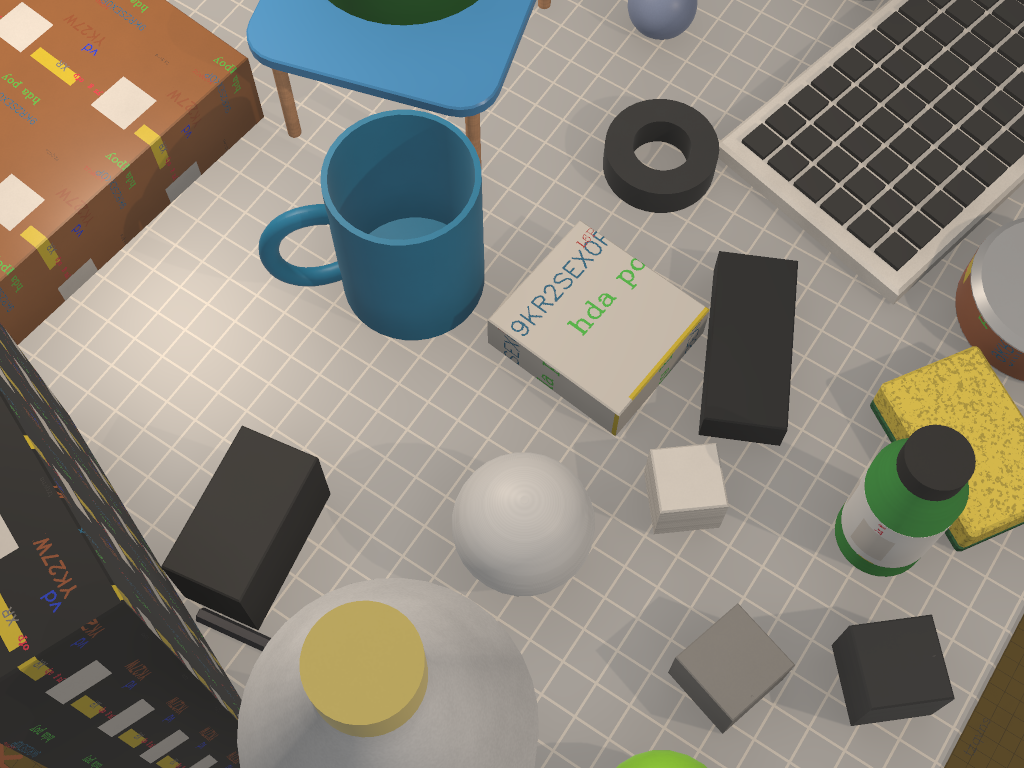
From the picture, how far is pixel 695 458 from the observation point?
64.4 centimetres

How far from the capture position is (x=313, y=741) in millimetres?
348

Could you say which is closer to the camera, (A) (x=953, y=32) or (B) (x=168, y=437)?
(B) (x=168, y=437)

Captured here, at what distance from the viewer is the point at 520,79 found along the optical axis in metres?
0.776

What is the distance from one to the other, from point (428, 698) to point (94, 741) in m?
0.148

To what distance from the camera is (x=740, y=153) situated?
2.423 ft

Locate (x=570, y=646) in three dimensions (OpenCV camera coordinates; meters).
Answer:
(0.028, 0.124, 0.639)

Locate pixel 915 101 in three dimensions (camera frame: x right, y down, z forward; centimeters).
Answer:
(22.4, -15.7, 75.0)

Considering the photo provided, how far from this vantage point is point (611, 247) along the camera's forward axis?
0.698 m

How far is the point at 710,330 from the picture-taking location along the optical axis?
2.274 ft

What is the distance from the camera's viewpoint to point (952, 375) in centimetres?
67.0

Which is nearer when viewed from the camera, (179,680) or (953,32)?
(179,680)

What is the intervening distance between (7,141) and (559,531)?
351 mm

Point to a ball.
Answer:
(523, 524)

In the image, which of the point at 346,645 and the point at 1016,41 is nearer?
the point at 346,645

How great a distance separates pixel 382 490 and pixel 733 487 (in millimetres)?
175

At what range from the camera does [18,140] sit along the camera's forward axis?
693 millimetres

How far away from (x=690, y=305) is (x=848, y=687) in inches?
7.91

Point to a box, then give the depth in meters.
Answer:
(248, 527), 0.610 meters
